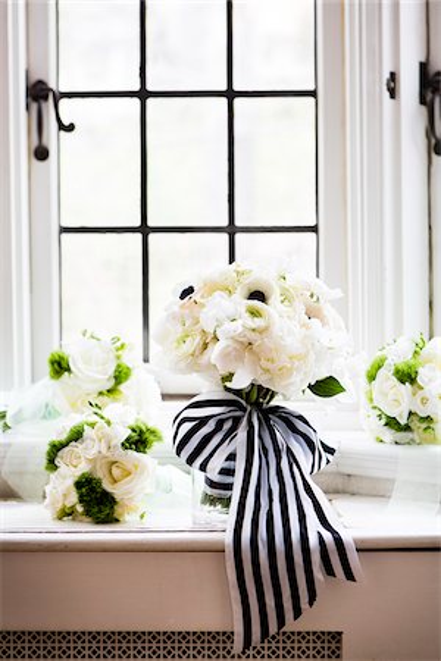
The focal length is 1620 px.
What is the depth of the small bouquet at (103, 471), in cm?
225.1
